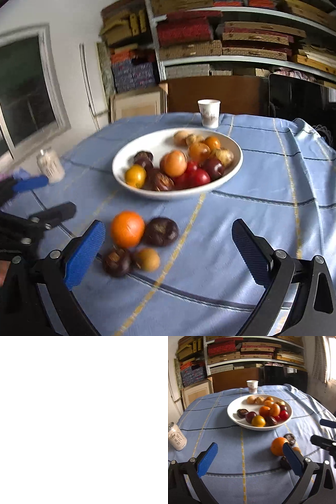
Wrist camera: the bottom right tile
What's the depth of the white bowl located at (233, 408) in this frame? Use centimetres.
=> 32.8 centimetres.
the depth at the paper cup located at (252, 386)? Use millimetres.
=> 482 millimetres, roughly.
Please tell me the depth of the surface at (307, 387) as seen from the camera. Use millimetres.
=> 1316 millimetres.
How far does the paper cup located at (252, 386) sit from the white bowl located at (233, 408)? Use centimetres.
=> Straight line: 24.2 centimetres.
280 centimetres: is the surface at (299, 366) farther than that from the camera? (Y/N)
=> N
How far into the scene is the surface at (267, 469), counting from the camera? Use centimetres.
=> 15.6 centimetres from the camera.
